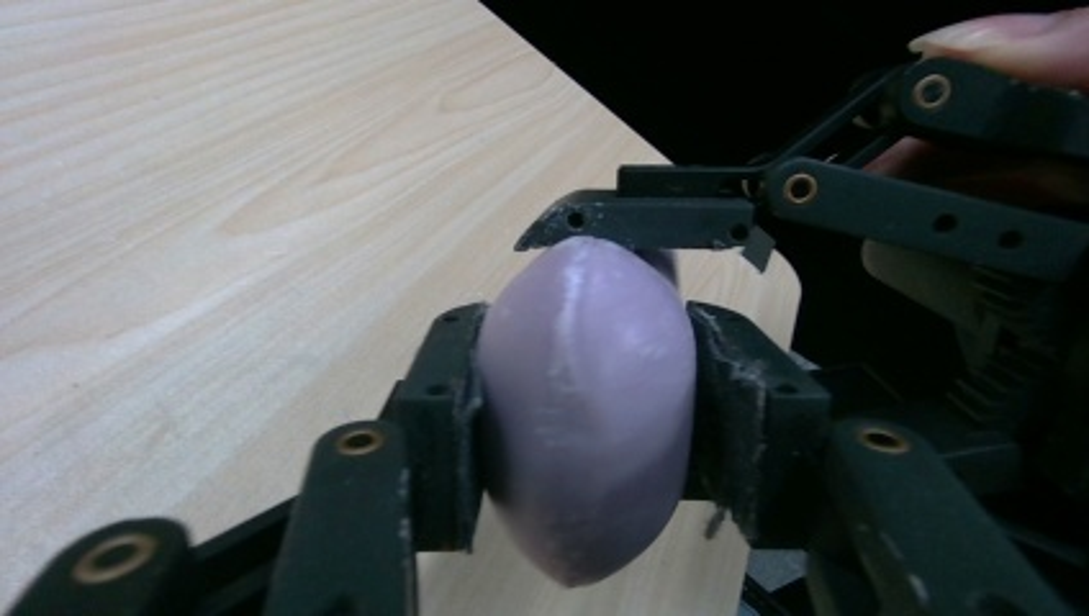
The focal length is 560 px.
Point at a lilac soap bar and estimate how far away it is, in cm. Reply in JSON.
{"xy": [586, 345], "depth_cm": 7.3}
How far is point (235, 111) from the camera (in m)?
0.251
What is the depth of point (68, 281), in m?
0.180
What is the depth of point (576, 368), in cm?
7.3
